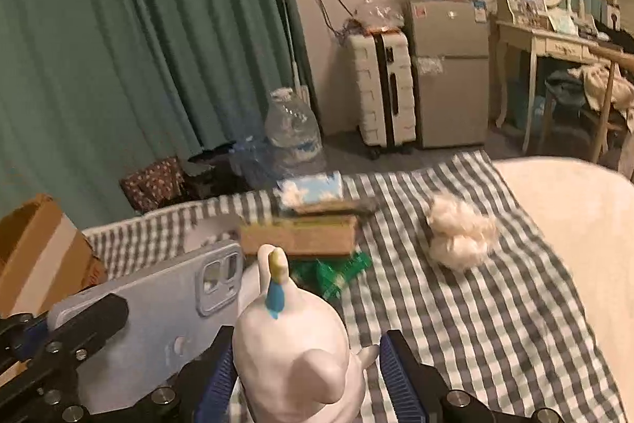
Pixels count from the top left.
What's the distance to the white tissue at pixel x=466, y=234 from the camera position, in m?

About 0.249 m

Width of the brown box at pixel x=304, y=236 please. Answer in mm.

About 33 mm

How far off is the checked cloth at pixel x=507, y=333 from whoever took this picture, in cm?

About 22.1 cm

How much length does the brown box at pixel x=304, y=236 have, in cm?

About 9.7 cm

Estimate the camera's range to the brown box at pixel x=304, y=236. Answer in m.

About 0.265 m

